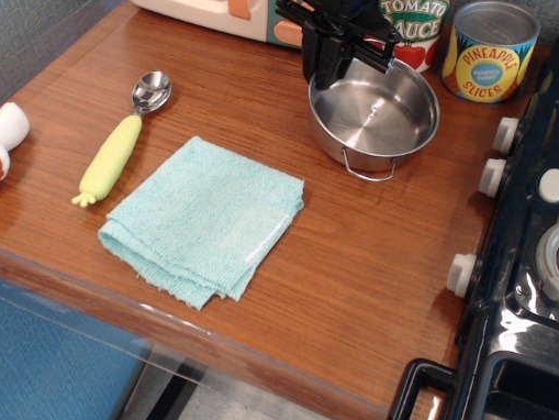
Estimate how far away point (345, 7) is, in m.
0.447
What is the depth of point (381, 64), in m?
0.463
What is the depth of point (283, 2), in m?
0.494
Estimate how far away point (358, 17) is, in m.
0.459
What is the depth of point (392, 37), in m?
0.446
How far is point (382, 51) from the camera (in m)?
0.466
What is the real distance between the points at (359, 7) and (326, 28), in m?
0.031
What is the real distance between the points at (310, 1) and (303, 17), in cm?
2.1
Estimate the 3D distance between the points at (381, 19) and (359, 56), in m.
0.030
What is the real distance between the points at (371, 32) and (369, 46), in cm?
2.0
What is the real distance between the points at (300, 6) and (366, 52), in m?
0.066
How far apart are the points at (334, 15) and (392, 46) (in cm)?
4.5
